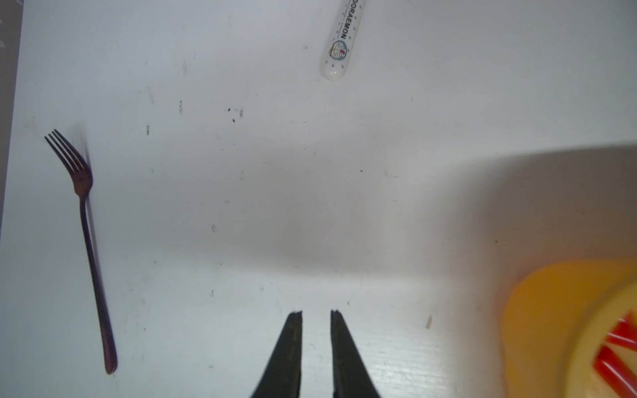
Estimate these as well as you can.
When you look at this picture and think about how far things are from the camera, which would you say is nearer, the surface at (167, 93) or the surface at (280, 342)? Reply in plain English.
That would be the surface at (280, 342).
Say which is more distant from the camera: the surface at (262, 84) or the surface at (572, 142). Reply in plain English.
That's the surface at (262, 84).
What's the z-distance of the surface at (505, 224) from the camera? Roughly is fine. Reply in plain English.
The depth is 0.13m.
Which of these is closer to the viewer: the surface at (305, 92) or the surface at (455, 337)? Reply in plain English.
The surface at (455, 337) is in front.
Distance, the surface at (305, 92) to the surface at (505, 224)? Roughly is fine. Reply in plain English.
Roughly 0.16m in a straight line.
